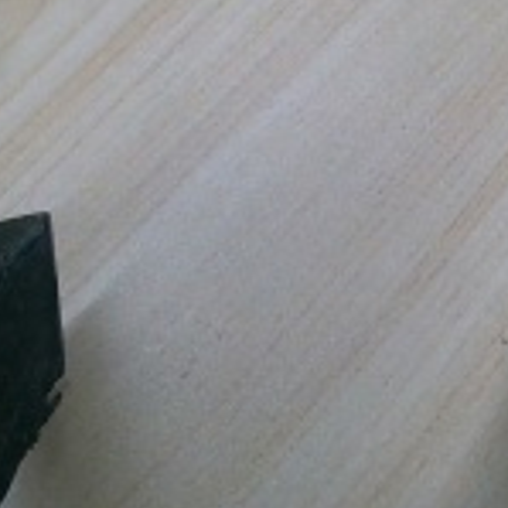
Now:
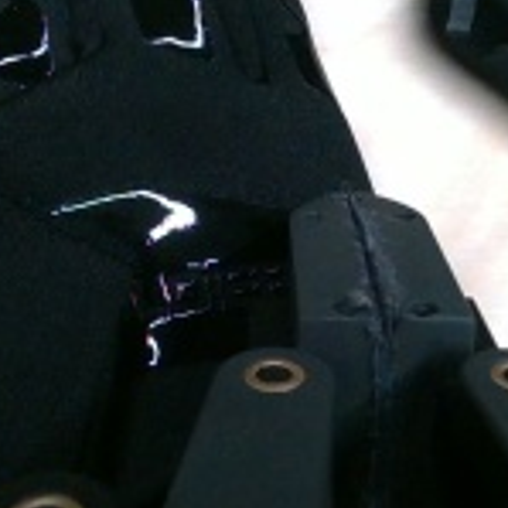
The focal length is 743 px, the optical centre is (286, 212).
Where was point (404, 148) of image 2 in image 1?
out of view
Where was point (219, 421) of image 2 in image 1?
on the gripper
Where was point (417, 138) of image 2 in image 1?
out of view
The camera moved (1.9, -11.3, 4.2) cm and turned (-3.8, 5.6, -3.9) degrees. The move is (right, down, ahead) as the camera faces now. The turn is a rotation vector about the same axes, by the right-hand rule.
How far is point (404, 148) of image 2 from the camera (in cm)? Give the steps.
Same point in image 1: out of view, so can't triangulate
Depth by eye ~ 13.3 cm
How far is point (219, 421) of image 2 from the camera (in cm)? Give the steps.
Same point in image 1: it moves with the camera, so can't triangulate
Depth by eye ~ 6.4 cm
